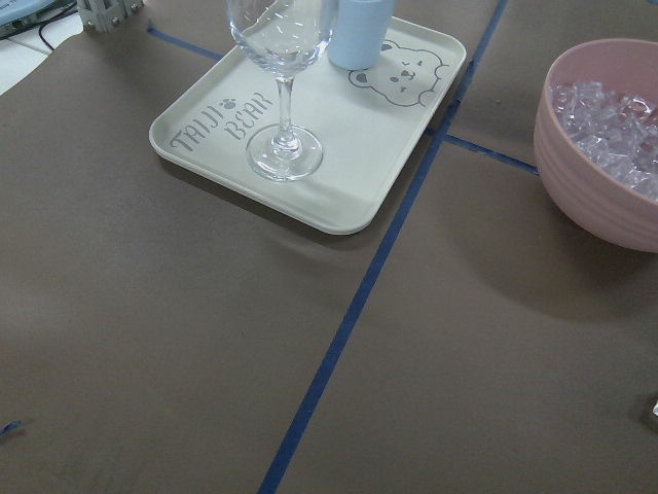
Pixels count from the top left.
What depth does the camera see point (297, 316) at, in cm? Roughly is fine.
Looks like 36cm.
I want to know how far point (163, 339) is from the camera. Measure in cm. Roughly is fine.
34cm, roughly.
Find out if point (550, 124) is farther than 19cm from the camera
Yep.
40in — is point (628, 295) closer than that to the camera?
Yep.
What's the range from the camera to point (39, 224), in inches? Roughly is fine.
Roughly 15in.
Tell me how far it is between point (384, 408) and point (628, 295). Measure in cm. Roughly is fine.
That's roughly 22cm.
